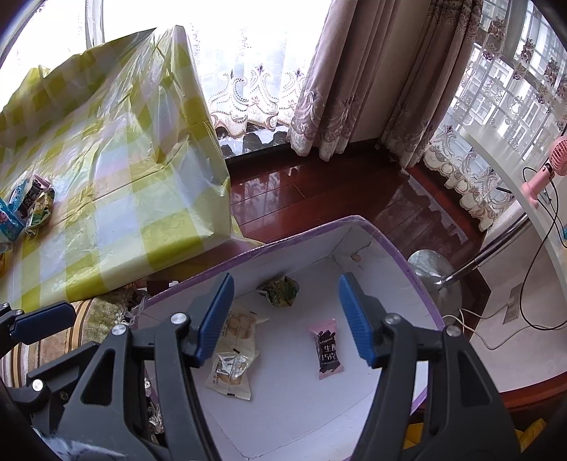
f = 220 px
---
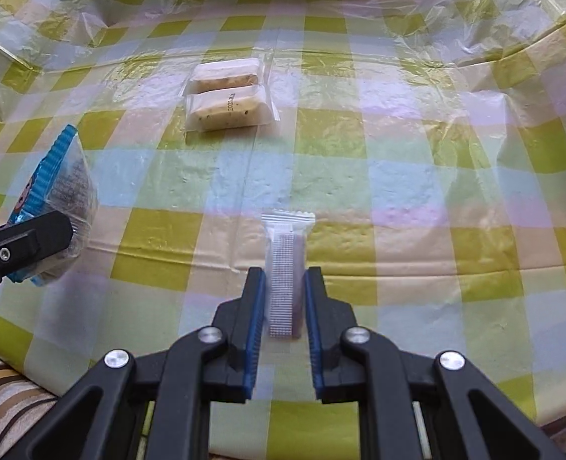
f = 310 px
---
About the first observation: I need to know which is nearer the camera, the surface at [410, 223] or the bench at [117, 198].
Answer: the bench at [117, 198]
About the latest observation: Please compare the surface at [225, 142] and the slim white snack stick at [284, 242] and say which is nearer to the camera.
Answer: the slim white snack stick at [284, 242]
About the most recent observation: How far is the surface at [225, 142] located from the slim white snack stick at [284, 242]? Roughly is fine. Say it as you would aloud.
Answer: one hundred thirty-six millimetres
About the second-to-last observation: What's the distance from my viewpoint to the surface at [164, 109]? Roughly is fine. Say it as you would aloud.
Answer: two hundred thirty-one millimetres
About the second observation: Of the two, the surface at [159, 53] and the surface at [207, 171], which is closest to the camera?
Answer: the surface at [207, 171]
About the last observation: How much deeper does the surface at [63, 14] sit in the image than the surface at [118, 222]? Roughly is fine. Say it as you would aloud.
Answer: one hundred twenty-three millimetres
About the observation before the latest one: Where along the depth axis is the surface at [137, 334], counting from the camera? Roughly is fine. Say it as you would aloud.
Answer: sixty-four millimetres
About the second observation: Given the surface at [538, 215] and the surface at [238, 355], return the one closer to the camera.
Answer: the surface at [238, 355]
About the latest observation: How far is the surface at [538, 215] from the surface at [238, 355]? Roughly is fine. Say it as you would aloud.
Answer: two hundred fifty-three millimetres
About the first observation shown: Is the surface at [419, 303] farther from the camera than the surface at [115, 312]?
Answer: yes
